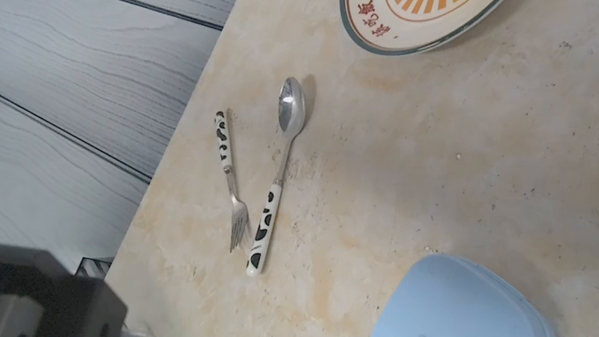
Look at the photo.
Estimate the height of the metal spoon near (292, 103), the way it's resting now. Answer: ~0.016 m.
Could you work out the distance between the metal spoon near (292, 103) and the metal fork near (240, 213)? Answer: ~0.112 m.
